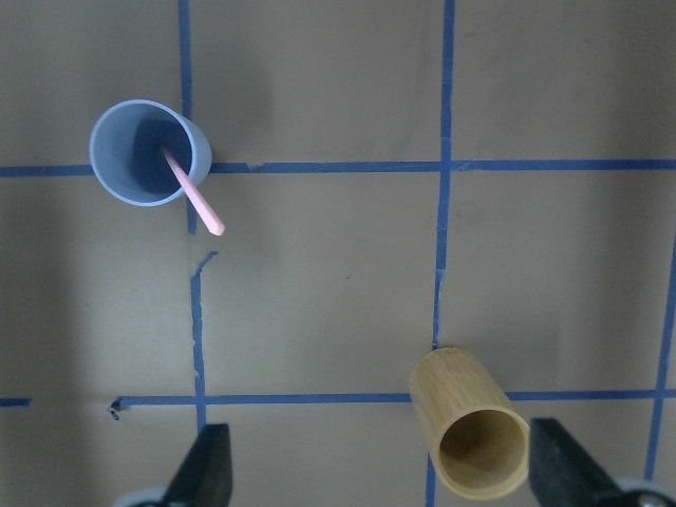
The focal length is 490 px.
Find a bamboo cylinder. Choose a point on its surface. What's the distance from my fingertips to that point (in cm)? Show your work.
Where the fingertips would meet: at (376, 430), depth ≈ 16.0 cm
Bamboo cylinder: at (475, 433), depth ≈ 46.0 cm
Forward = object depth − fingertip depth = 46.0 − 16.0 = 30.0 cm
Right of the fingertips ≈ 11.5 cm
Down from the fingertips ≈ 11.1 cm
Total distance = √(forward² + right² + down²) = √(30.0² + 11.5² + 11.1²) = 34.0 cm
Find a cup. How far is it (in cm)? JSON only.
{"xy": [130, 134], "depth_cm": 41.2}
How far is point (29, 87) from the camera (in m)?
0.456
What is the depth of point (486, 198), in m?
0.476
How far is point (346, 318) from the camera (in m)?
0.496
